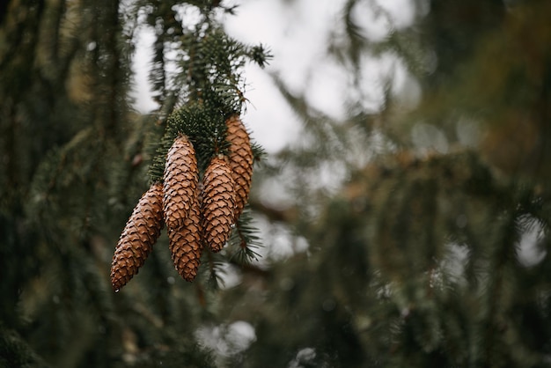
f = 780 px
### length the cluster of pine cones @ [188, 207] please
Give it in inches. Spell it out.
Eight inches

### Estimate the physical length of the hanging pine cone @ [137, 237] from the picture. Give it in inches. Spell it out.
Five inches

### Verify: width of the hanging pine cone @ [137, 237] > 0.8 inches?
Yep

